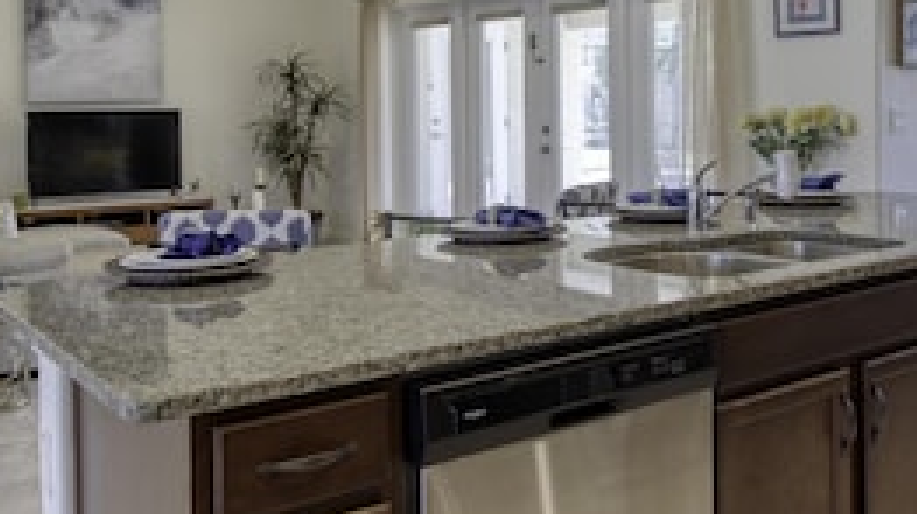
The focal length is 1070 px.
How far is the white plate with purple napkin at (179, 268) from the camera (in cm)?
208.2
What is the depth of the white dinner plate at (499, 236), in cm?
263.9
